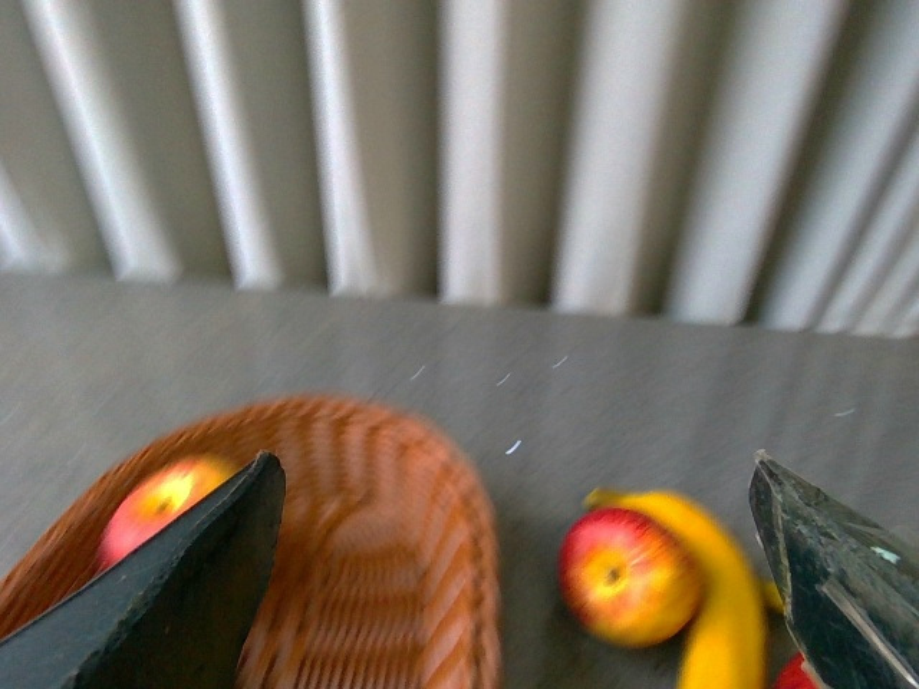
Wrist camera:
<question>Relative to my fingertips, how far to the side is the red apple located at column 629, row 580?</question>
<answer>right by 0.078 metres</answer>
<question>Looking at the gripper, is the basket located at column 381, row 599 off to its left or its right?</question>
<answer>left</answer>
<question>Distance of the banana located at column 725, row 639 from the gripper fingertips?</question>
<answer>0.247 metres</answer>
<question>Along the line the hand is pointing, how far ahead of the fingertips does the basket located at column 381, row 599 lie?</question>
<answer>0.123 metres</answer>
<question>Up or down from the gripper's aim in the wrist cam: how far to the basket located at column 381, row 599?</question>
<answer>down by 0.200 metres</answer>
